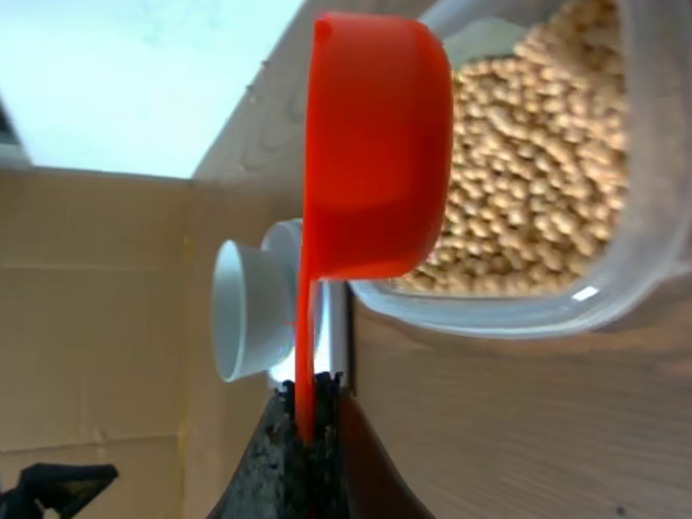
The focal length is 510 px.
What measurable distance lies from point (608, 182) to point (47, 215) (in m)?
1.164

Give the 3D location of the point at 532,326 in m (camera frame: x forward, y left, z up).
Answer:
(0.154, -0.054, -0.020)

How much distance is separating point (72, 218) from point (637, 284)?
117.5 centimetres

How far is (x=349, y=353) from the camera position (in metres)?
0.406

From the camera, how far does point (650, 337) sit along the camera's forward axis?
194mm

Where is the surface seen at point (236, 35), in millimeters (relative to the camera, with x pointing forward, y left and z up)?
(598, 133, 271)

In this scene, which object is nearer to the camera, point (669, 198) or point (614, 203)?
point (669, 198)

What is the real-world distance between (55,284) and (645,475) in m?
1.135

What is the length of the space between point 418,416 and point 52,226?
1025 mm

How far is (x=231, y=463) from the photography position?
29.09 inches

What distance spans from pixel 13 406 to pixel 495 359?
110.0cm

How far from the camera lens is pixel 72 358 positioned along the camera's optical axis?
1058mm

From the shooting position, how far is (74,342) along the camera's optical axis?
1.062m

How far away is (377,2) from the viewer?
38.3 centimetres

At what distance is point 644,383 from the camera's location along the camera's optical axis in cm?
19.6

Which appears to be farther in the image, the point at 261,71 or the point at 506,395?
the point at 261,71

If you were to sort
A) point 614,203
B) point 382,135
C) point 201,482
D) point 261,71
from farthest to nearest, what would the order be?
point 201,482
point 261,71
point 614,203
point 382,135

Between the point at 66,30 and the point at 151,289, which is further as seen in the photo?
the point at 151,289

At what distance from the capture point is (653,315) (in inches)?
7.58

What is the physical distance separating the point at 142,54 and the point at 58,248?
61.1 cm

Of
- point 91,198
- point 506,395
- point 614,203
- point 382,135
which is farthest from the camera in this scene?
point 91,198

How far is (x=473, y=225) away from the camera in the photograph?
205 millimetres

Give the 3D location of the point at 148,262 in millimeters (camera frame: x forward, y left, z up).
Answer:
(1142, 459, -7)
